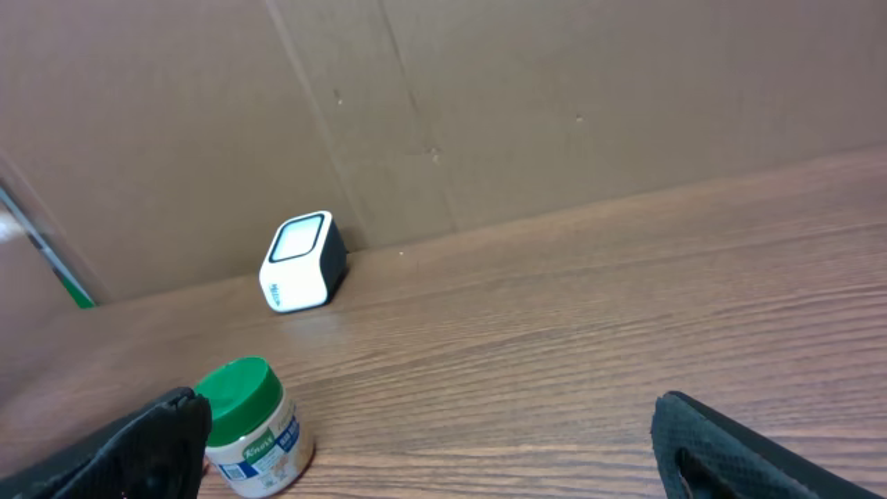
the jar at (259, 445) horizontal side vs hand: left
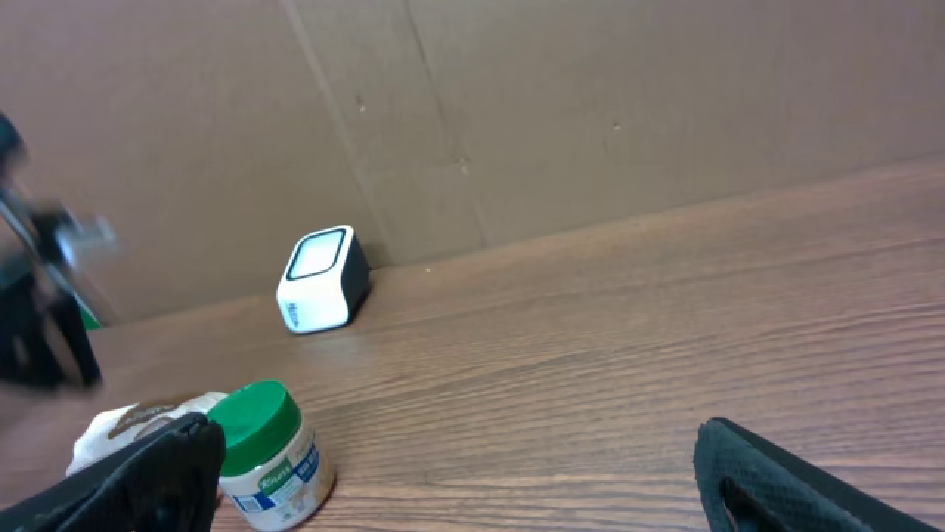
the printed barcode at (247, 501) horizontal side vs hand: left
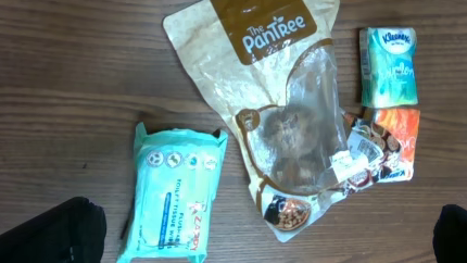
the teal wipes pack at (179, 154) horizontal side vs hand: left
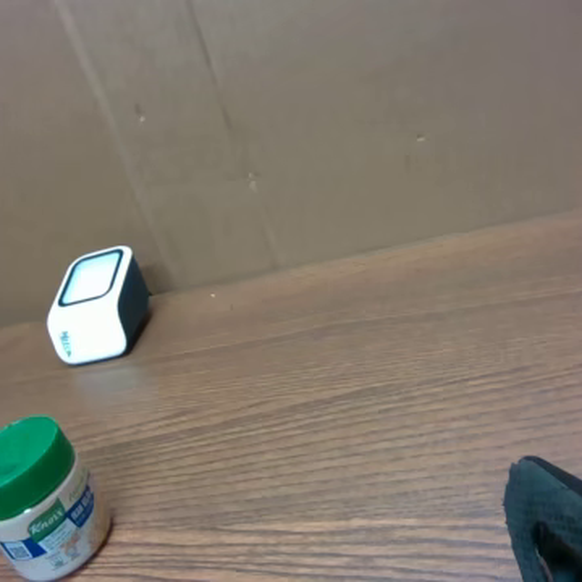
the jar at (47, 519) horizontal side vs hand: left
